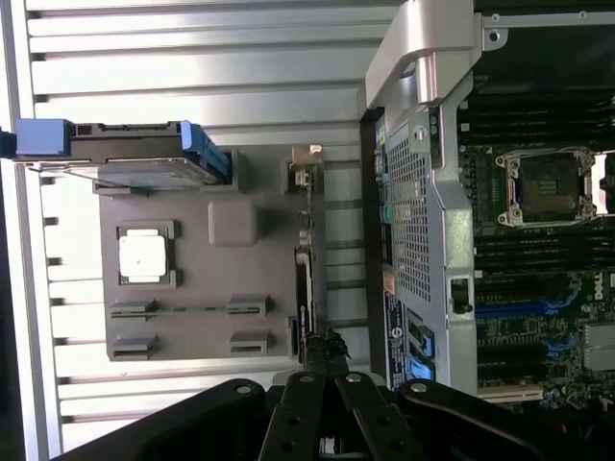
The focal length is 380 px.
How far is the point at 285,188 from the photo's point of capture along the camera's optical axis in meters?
0.333

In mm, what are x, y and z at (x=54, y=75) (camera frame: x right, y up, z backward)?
(-248, 157, -368)

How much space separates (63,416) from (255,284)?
0.782 feet

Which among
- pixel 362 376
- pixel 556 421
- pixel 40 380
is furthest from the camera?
pixel 40 380

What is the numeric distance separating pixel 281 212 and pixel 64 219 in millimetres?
214

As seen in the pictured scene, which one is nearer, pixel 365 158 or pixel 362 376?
pixel 362 376

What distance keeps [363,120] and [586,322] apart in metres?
0.295

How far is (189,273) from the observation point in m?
0.368

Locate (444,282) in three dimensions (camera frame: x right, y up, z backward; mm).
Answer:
(77, -27, -212)

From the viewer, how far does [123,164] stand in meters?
0.224

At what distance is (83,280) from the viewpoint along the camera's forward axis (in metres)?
0.373

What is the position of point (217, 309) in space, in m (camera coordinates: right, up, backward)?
(-0.082, -0.069, -0.349)

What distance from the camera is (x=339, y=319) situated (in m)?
0.381

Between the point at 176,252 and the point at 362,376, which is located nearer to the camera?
the point at 362,376

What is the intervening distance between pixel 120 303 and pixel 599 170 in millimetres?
472

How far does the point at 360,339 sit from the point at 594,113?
314mm

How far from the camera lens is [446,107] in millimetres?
222

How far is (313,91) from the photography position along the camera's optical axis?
0.372m

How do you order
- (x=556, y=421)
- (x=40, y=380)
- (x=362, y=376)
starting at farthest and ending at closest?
1. (x=40, y=380)
2. (x=556, y=421)
3. (x=362, y=376)

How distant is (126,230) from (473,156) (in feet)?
1.099

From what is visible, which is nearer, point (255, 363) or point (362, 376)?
point (362, 376)

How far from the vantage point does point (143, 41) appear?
1.208 feet

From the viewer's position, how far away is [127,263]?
1.147 feet
